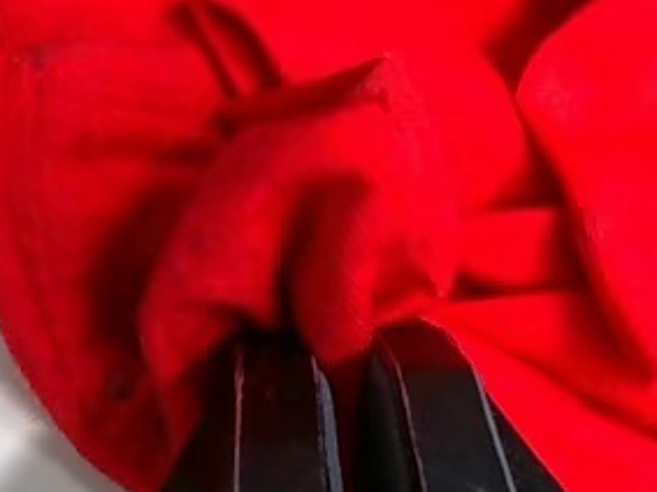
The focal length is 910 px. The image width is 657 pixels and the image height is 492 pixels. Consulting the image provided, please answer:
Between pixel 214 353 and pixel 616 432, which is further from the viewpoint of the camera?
pixel 616 432

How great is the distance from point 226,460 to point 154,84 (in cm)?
4.5

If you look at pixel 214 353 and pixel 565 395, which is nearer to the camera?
pixel 214 353

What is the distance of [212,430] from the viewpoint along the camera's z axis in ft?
0.247

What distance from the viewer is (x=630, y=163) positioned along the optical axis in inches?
5.04

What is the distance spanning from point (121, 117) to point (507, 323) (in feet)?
0.170

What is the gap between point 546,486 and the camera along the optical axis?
0.225ft

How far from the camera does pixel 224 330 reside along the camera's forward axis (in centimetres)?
8.5

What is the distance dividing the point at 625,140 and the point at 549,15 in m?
0.021

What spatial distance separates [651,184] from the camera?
0.129 metres

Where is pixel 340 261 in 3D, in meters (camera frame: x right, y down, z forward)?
(0.001, 0.001, 0.082)

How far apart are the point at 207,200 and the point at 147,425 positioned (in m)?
0.022

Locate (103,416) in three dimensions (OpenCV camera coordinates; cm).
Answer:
(-2.2, 1.6, 8.7)

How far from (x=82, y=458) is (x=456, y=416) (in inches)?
1.44

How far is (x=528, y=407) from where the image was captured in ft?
0.361

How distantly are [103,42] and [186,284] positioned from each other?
3.0cm

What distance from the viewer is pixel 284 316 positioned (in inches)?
3.31

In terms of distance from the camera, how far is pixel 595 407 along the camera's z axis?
11.7cm

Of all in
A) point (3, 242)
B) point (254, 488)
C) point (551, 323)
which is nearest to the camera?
point (254, 488)

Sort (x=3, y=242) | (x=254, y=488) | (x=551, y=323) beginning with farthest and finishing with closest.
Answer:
(x=551, y=323)
(x=3, y=242)
(x=254, y=488)

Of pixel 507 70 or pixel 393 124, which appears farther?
pixel 507 70

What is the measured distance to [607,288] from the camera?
0.382 ft

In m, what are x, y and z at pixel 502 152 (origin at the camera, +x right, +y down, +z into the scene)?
(0.022, -0.012, 0.120)
